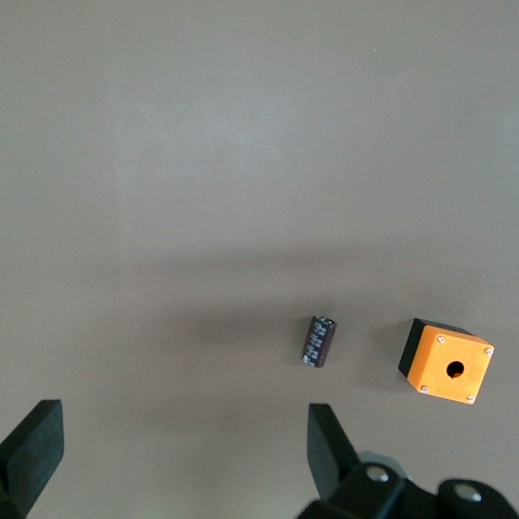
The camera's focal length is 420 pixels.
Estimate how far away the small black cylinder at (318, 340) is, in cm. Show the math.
Actual size: about 6.6 cm
Edges: (310, 365), (326, 317)
Apparent size = sqrt((326 - 310)^2 + (365 - 317)^2) = 51 px
Depth = focal length * actual size / apparent size = 420 * 6.6 / 51 = 54.4 cm
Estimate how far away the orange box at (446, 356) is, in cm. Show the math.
Actual size: about 8.3 cm
Edges: (435, 396), (454, 329)
Apparent size = sqrt((454 - 435)^2 + (396 - 329)^2) = 70 px
Depth = focal length * actual size / apparent size = 420 * 8.3 / 70 = 49.8 cm
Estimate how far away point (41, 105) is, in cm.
52.1
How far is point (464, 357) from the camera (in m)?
0.492
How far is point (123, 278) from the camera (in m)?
0.557
